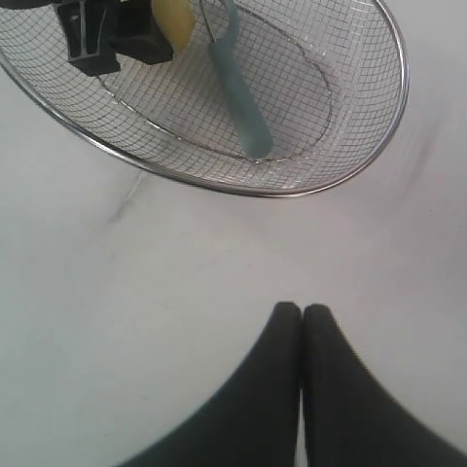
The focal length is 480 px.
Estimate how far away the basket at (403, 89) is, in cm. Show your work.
True size ≈ 25.6 cm
Edge pixels: (32, 99), (407, 99)
Size in the image = 407 − 32 = 375 px
Depth = focal length × true size ÷ size in the image = 480 × 25.6 ÷ 375 = 32.8 cm
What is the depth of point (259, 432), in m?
0.067
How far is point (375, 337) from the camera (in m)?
0.367
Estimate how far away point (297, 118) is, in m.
0.400
